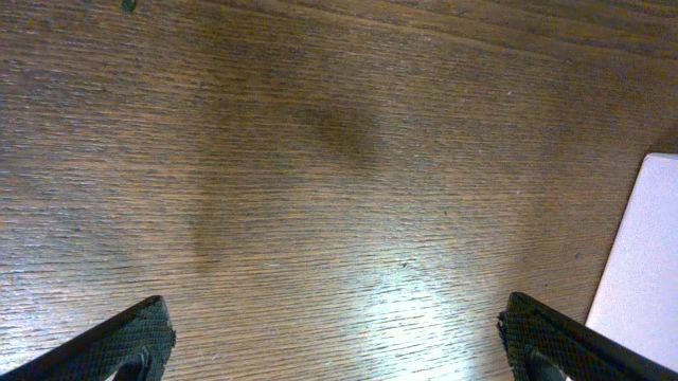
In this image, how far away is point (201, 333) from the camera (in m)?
0.12

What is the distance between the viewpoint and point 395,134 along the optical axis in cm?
11.9

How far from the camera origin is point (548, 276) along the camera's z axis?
0.16m

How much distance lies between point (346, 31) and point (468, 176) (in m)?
0.07

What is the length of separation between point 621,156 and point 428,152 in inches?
3.84

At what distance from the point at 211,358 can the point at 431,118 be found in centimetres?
11.7

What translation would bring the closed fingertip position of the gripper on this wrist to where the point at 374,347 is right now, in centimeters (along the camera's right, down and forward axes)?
(1.5, 3.2, 4.8)

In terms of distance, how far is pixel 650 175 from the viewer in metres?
0.15

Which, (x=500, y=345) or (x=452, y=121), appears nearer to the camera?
(x=452, y=121)

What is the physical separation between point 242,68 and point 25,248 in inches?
3.16

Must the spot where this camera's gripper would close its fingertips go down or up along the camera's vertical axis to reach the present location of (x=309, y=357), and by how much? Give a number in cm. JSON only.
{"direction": "down", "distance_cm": 3.2}

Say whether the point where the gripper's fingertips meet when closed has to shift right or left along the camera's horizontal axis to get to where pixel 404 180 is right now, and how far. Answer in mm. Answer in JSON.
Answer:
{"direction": "right", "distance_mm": 24}

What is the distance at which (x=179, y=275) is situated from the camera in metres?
0.11

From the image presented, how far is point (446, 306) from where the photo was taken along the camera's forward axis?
5.84 inches

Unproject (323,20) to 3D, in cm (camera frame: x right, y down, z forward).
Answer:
(-0.5, -5.1, 10.2)

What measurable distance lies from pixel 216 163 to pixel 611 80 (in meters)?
0.16

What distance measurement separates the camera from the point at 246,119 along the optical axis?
104 mm

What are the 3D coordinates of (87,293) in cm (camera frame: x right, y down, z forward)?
(-7.8, 3.2, 10.5)

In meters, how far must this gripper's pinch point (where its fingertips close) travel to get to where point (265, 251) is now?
0.04

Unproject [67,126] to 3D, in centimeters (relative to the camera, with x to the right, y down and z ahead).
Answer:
(-7.3, -1.7, 9.1)

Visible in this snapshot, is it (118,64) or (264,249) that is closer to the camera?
(118,64)

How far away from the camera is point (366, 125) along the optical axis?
0.12 metres

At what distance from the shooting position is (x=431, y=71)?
115 mm

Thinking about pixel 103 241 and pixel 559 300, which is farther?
pixel 559 300

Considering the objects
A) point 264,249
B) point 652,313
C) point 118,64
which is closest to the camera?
point 118,64

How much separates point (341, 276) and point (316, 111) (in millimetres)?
61

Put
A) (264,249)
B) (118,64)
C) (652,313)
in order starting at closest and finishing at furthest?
(118,64) → (264,249) → (652,313)
